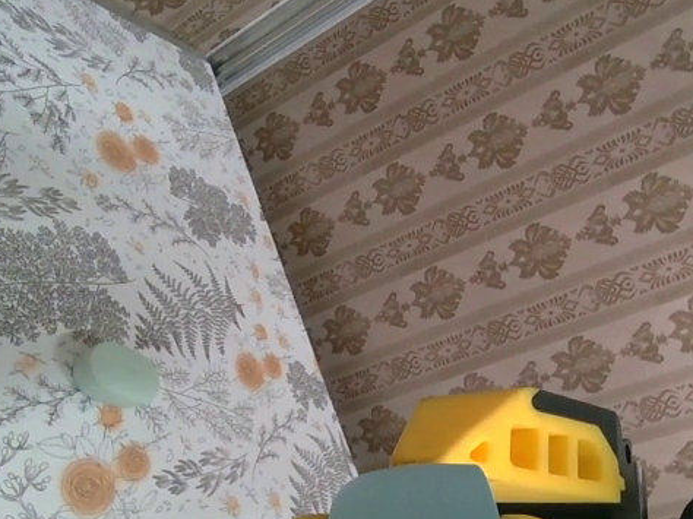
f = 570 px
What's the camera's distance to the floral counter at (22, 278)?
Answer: approximately 15.5 inches
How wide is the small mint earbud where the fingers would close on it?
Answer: approximately 2.4 inches
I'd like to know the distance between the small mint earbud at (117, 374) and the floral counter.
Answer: approximately 3.6 inches
